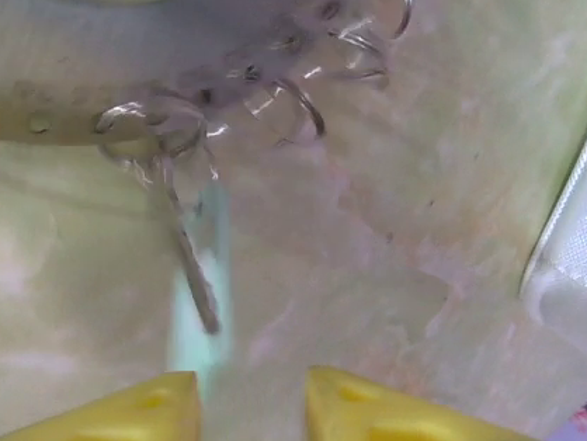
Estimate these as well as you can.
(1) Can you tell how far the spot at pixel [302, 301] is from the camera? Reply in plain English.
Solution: Somewhere near 0.182 meters.
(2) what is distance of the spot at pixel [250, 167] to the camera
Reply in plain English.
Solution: Roughly 0.139 meters.
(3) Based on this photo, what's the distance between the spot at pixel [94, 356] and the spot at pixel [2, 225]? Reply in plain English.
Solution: 0.050 meters or so.
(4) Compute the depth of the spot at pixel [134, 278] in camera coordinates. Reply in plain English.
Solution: Maybe 0.136 meters.
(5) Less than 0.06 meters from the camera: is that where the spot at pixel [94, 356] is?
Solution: No.
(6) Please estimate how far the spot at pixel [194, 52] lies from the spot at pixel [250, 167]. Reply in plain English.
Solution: Roughly 0.036 meters in a straight line.
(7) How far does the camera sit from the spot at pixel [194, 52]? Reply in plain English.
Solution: The spot at pixel [194, 52] sits about 0.112 meters away.
